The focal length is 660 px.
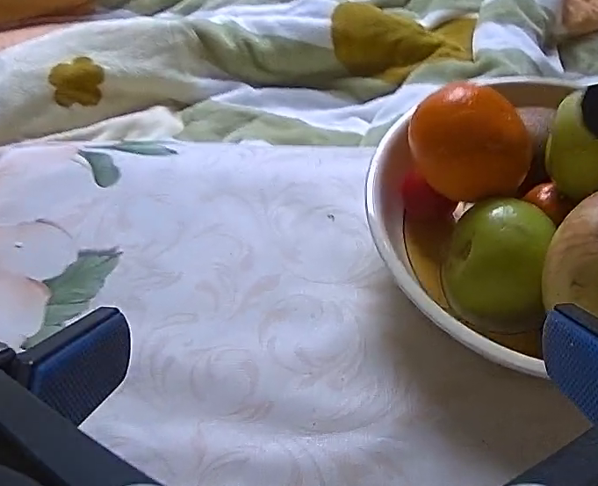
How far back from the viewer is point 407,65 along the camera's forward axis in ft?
2.252

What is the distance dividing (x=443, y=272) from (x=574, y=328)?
0.155 m

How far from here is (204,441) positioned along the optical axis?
0.835ft

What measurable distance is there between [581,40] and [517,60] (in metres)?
0.225

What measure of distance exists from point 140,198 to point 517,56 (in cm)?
43.8

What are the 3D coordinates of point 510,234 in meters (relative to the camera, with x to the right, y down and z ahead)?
(0.084, -0.002, 0.252)

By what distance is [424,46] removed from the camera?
68.3cm

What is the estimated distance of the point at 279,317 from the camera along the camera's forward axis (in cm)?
29.3

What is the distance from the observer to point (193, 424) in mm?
259

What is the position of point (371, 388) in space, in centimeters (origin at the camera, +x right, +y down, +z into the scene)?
(2.9, 6.1, 26.6)

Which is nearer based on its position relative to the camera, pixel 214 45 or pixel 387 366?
pixel 387 366

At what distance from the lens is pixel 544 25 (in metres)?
0.703

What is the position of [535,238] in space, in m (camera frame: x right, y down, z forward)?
(0.094, 0.000, 0.251)

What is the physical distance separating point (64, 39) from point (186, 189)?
458 millimetres

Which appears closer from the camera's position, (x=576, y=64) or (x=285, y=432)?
(x=285, y=432)

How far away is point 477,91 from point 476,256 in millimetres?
74

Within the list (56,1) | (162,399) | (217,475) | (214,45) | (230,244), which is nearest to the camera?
(217,475)

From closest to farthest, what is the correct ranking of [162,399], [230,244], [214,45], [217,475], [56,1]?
[217,475] < [162,399] < [230,244] < [214,45] < [56,1]

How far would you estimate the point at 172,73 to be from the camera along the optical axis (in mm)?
689

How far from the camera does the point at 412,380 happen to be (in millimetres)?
269

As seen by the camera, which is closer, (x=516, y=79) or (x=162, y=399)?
(x=162, y=399)

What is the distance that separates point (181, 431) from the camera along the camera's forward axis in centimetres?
25.7

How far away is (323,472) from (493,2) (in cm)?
63.7
